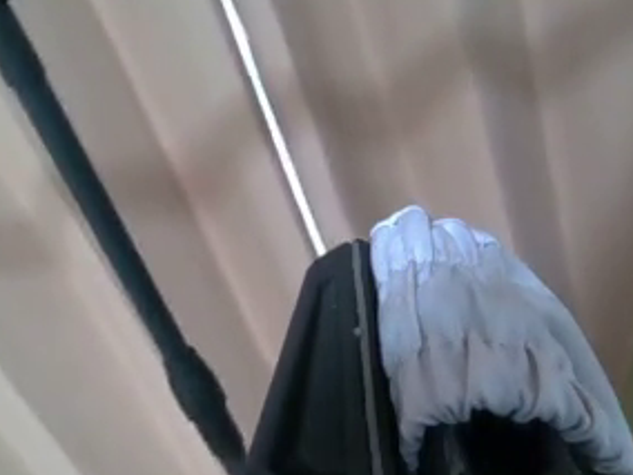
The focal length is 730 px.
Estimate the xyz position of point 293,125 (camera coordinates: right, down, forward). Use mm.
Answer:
(-22, -107, 719)

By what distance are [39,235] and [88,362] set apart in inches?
6.97

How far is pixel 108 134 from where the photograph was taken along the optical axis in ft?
2.349

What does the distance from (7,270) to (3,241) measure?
3.5 centimetres

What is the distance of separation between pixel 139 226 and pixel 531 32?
0.432 meters

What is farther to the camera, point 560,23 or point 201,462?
point 201,462

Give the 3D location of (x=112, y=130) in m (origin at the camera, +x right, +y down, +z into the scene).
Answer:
(-0.196, -0.102, 0.715)

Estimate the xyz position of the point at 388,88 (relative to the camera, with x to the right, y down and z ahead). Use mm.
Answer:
(71, -144, 721)

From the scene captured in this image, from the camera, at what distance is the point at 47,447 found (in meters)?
0.912

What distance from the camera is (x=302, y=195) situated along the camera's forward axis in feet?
2.496

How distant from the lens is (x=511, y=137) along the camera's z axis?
0.752m

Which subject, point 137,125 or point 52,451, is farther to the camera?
point 52,451

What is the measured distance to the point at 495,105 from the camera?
733mm

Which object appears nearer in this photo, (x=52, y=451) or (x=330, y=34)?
(x=330, y=34)

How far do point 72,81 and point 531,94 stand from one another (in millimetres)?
440

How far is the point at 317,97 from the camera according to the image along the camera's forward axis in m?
0.711

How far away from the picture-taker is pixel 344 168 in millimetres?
753

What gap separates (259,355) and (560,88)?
449 millimetres

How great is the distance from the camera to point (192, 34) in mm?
673

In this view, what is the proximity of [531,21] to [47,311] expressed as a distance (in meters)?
0.587

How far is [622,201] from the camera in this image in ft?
2.604
